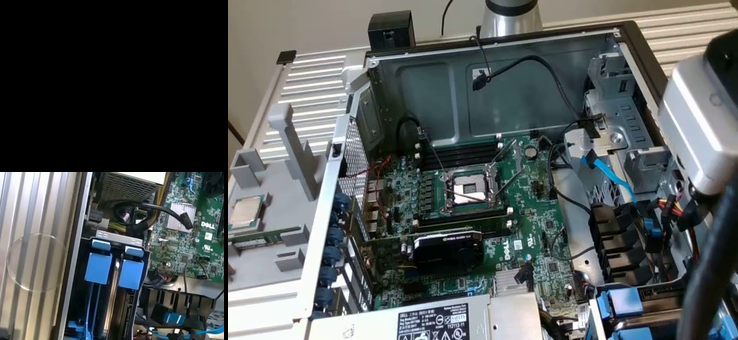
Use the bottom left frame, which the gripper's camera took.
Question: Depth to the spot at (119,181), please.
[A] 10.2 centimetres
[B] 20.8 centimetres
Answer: [B]

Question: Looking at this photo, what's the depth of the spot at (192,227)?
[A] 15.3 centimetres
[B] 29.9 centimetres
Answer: [B]

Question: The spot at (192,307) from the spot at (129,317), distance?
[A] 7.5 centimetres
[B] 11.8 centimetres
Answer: [B]

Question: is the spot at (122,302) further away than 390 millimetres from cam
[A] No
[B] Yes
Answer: [A]

